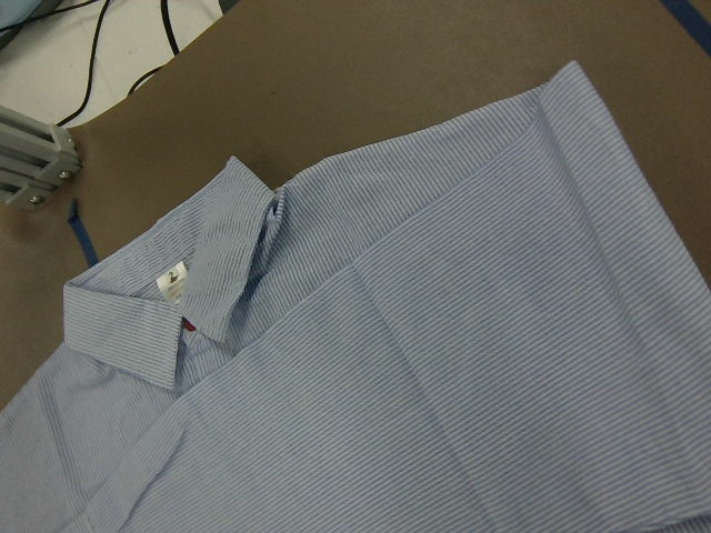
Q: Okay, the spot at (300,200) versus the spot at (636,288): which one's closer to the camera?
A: the spot at (636,288)
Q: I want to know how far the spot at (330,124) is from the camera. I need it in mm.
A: 332 mm
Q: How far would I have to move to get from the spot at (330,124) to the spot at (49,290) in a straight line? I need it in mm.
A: 255 mm
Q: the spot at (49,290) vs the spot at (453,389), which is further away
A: the spot at (49,290)
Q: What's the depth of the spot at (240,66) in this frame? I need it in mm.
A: 362 mm
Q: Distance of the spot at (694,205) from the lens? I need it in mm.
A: 256 mm
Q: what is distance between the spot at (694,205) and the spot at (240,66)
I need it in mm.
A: 294 mm
